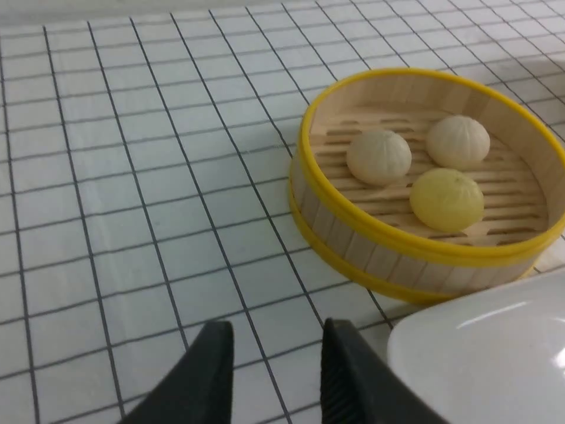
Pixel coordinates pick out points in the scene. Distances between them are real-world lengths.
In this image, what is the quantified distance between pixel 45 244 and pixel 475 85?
1.320ft

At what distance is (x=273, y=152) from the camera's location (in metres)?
0.497

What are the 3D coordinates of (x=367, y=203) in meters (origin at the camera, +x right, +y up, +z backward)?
(0.068, 0.007, -0.431)

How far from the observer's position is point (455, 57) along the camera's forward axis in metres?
0.652

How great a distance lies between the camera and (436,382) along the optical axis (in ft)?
1.148

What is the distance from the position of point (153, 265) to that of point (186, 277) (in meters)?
0.027

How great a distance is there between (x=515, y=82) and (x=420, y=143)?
0.214 meters

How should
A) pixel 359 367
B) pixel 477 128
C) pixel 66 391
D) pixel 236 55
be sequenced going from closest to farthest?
1. pixel 359 367
2. pixel 66 391
3. pixel 477 128
4. pixel 236 55

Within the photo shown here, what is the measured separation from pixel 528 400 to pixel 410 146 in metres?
0.229

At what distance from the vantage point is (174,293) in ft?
1.253

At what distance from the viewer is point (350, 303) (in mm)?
396

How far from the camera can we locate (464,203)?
406 millimetres

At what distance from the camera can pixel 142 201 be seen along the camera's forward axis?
43.8 centimetres

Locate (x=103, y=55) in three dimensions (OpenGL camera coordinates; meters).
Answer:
(-0.194, 0.169, -0.572)

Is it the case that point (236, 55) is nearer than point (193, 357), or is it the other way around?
point (193, 357)

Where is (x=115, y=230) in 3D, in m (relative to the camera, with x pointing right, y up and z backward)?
(-0.132, -0.015, -0.415)

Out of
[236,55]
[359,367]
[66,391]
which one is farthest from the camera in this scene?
[236,55]

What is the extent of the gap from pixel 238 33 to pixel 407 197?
319 millimetres

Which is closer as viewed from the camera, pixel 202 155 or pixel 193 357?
pixel 193 357

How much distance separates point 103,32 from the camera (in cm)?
60.2

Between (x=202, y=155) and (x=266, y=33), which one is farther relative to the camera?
(x=266, y=33)

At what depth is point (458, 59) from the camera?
0.648 metres

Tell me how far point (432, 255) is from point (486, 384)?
0.091 m
